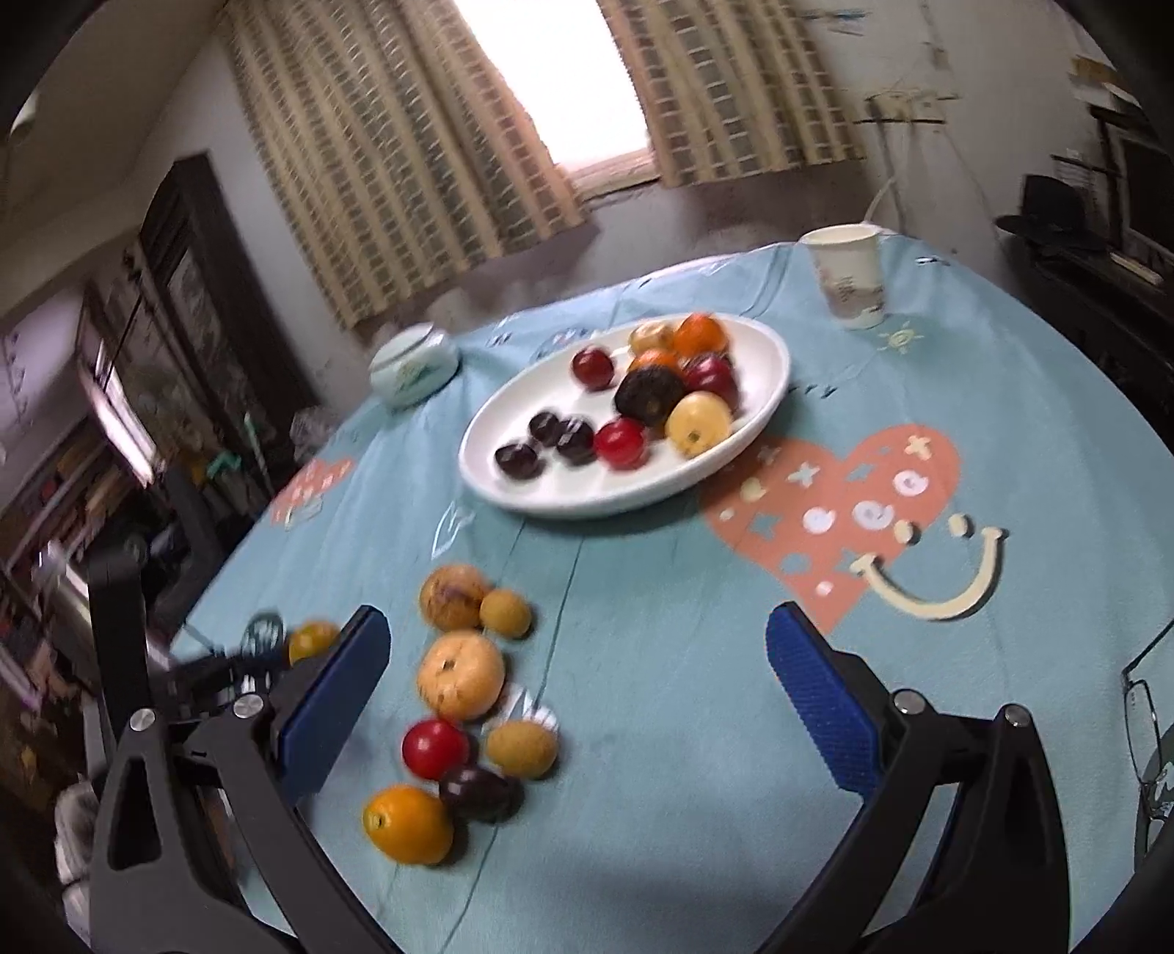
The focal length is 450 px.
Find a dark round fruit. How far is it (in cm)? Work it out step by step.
Pixel: (650, 392)
Edge pixels: (632, 417), (667, 368)
Span in pixels = √((667 − 632)² + (417 − 368)²) = 60 px
Actual span ≈ 3.9 cm
Depth = focal length × actual span ÷ span in pixels = 450 × 3.9 ÷ 60 = 29.2 cm
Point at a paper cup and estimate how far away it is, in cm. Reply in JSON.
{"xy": [845, 253], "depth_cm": 28.8}
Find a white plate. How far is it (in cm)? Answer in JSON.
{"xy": [760, 365], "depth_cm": 31.0}
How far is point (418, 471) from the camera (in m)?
0.426
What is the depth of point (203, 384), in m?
1.436
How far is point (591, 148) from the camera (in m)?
0.897
